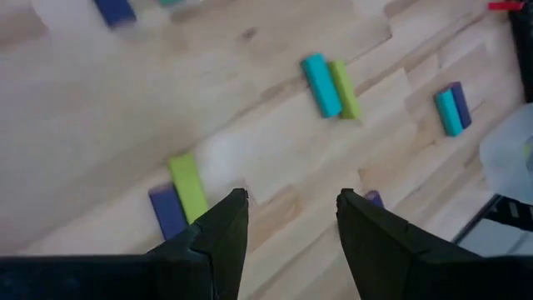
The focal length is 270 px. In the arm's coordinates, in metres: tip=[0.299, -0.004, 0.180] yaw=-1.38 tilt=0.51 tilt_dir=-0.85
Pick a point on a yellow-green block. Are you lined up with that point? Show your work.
Yellow-green block: pixel (181, 165)
Spot straight below the gripper: (199, 154)
Gap right in the picture ≈ -0.020 m
Gap up in the picture ≈ -0.008 m
Picture right, in the arm's axes = (cos(yaw), sin(yaw)) = (cos(-1.38), sin(-1.38)) = (0.190, -0.982)
Picture up, in the arm's axes = (-sin(yaw), cos(yaw)) = (0.982, 0.190)
Move = gap right × picture right + gap up × picture up = -0.020 × (0.190, -0.982) + (-0.008) × (0.982, 0.190) = (-0.012, 0.018) m
New position = tip + move = (0.299, -0.004) + (-0.012, 0.018) = (0.287, 0.014) m
Length of the move = √((-0.012)² + 0.018²) = 0.022 m
Lined up (within 0.02 m)? 0.022 ≥ 0.02, so no
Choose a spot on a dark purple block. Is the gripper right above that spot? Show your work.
Dark purple block: pixel (455, 87)
Spot straight below the gripper: (199, 154)
Gap right in the picture ≈ 0.393 m
Gap up in the picture ≈ 0.089 m
Picture right, in the arm's axes = (cos(yaw), sin(yaw)) = (cos(-1.38), sin(-1.38)) = (0.190, -0.982)
Picture up, in the arm's axes = (-sin(yaw), cos(yaw)) = (0.982, 0.190)
Move = gap right × picture right + gap up × picture up = 0.393 × (0.190, -0.982) + 0.089 × (0.982, 0.190) = (0.162, -0.369) m
New position = tip + move = (0.299, -0.004) + (0.162, -0.369) = (0.461, -0.373) m
Length of the move = √(0.162² + (-0.369)²) = 0.403 m
Lined up (within 0.02 m)? 0.403 ≥ 0.02, so no
